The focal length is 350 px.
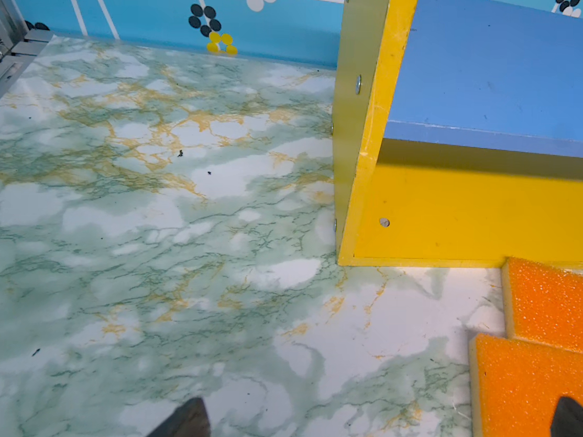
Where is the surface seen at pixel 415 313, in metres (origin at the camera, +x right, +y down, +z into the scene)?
(0.103, 0.073, 0.273)

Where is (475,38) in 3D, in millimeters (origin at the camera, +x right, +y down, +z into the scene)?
(149, -138, 260)

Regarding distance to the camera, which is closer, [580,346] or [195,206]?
[580,346]

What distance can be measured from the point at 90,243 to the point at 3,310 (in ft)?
0.20

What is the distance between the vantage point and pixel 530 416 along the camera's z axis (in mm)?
209

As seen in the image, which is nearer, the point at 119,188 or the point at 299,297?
the point at 299,297

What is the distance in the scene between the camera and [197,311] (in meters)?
0.28

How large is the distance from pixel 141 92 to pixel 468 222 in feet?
1.23

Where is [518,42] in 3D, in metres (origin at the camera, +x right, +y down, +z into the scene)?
(0.192, -0.141, 0.263)

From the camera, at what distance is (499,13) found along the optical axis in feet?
0.97

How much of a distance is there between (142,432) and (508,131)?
278mm

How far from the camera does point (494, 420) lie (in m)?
0.21

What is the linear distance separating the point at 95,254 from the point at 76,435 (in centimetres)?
12.0

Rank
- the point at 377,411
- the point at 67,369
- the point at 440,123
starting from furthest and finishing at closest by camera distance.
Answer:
the point at 67,369, the point at 377,411, the point at 440,123

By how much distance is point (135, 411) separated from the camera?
0.798 ft

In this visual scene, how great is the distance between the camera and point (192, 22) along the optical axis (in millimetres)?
507

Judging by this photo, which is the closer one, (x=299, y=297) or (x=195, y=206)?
(x=299, y=297)

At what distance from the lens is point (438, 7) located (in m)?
0.29

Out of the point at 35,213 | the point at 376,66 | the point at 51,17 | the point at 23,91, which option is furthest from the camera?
the point at 51,17

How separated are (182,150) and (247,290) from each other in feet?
0.54

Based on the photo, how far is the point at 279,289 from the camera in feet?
0.95

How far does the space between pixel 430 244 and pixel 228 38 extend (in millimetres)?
392

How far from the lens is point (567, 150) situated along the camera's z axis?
19.3 centimetres
